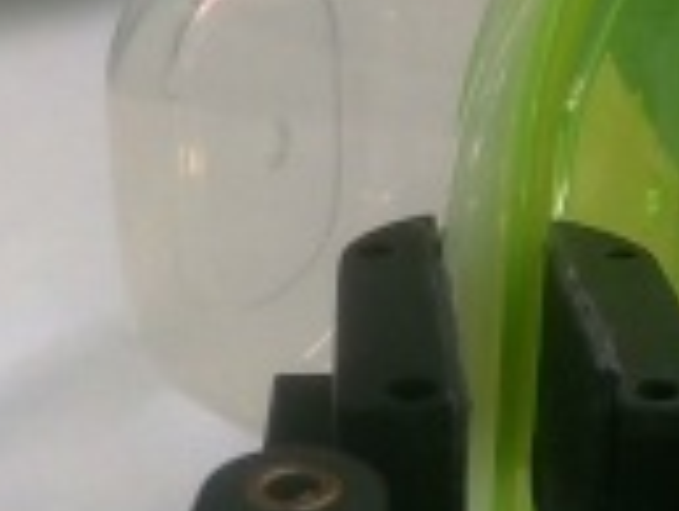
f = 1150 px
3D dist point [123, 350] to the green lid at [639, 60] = 5 in
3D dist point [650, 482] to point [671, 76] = 4 in
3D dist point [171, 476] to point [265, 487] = 7 in
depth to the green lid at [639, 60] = 6 in
